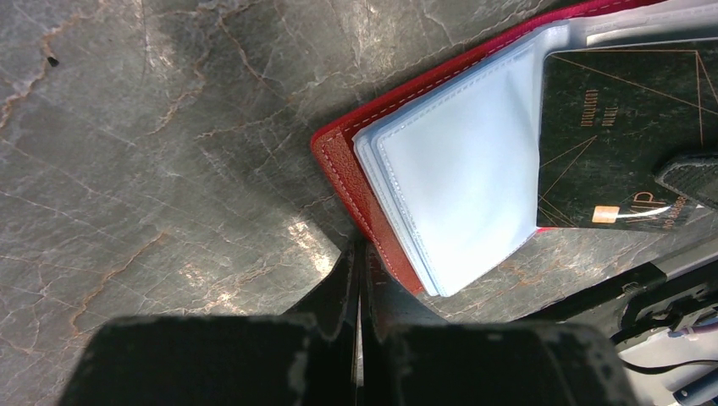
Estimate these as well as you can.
**Question:** How far apart, point to point, are the surface at column 516, row 131 and the surface at column 45, row 309?
**Answer:** It's about 17.4 centimetres.

**Question:** What distance is there between the surface at column 478, row 210 and the surface at column 140, row 124?
**Answer:** Close to 11.2 centimetres.

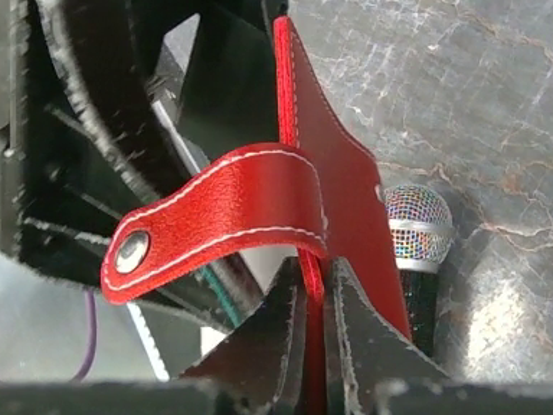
**Question:** How far apart, point to point, are the surface at column 494, row 128 and the surface at column 43, row 225?
**Answer:** It's about 26.6 centimetres.

**Question:** What distance is there between the surface at column 206, row 311 and the surface at column 316, row 283?
**Answer:** Close to 7.7 centimetres.

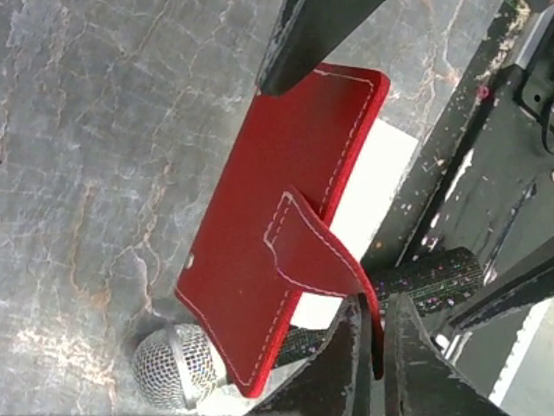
**Question:** How far apart, point to point, are the surface at column 281, row 134 and the surface at column 182, row 76?
**Answer:** It's about 19.4 centimetres.

**Question:** What distance is there between the surface at column 170, row 112 and the surface at column 105, row 141?
**Answer:** Close to 4.2 centimetres.

